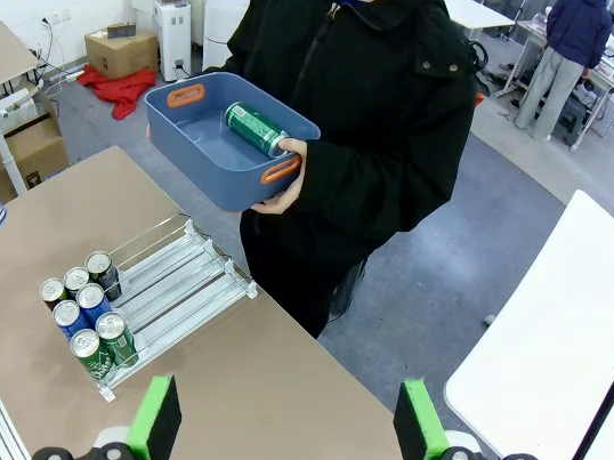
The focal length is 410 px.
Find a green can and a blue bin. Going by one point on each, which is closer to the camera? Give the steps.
Green can: pixel (255, 127), depth ~ 68.2 cm
Blue bin: pixel (237, 177), depth ~ 56.0 cm
Compare the depths: 56.0 < 68.2
Closer: blue bin
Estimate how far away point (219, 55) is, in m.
2.41
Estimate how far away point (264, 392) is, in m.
0.75
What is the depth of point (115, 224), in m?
0.95
